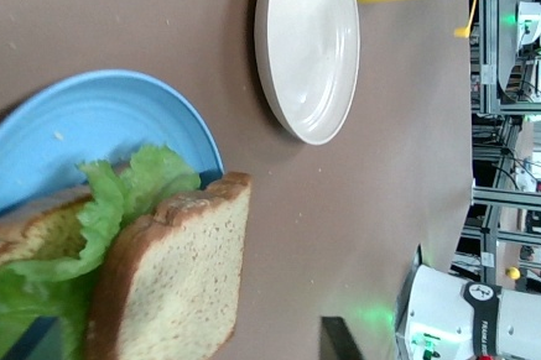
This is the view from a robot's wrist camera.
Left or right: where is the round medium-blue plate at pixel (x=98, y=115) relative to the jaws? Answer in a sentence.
For the round medium-blue plate, it's left.

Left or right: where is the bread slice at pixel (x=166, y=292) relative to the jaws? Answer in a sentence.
For the bread slice at pixel (x=166, y=292), it's left.

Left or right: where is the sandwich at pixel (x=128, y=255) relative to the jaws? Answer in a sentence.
For the sandwich, it's left.

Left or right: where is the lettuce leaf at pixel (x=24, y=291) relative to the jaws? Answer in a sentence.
For the lettuce leaf at pixel (x=24, y=291), it's left.

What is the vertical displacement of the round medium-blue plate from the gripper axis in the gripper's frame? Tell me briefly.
Estimate: 7.1 centimeters up.

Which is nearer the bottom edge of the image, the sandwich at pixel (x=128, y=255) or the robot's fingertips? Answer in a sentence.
The robot's fingertips are nearer the bottom of the image than the sandwich at pixel (x=128, y=255).

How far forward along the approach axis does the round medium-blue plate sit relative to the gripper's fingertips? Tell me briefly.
Close to 11.2 centimeters.

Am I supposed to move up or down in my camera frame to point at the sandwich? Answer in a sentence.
Camera frame says up.

